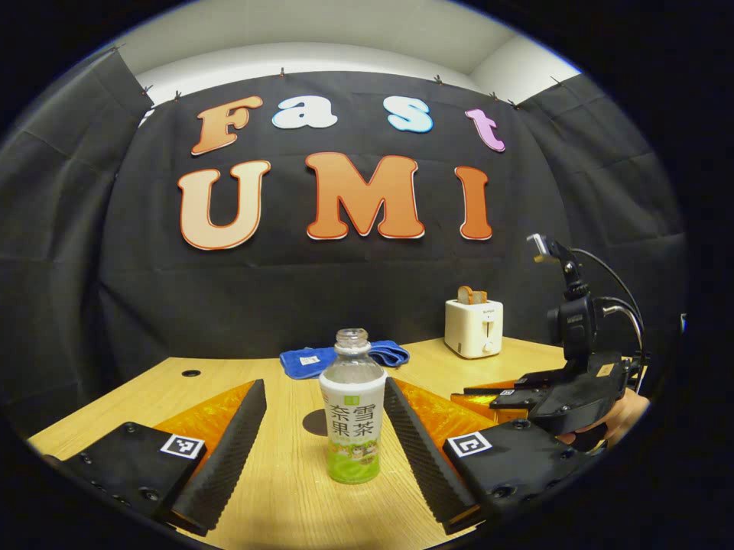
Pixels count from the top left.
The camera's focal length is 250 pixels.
The point at [518, 217] and the point at [520, 345]: which one is nearer to the camera?
=> the point at [520, 345]
From the camera, how far is the point at [276, 120]?
=> around 60 cm
How far into the scene is the point at [259, 262], counting from the camera?
=> around 61 cm
What's the z-distance of the point at [466, 243] from the camera?
=> around 81 cm
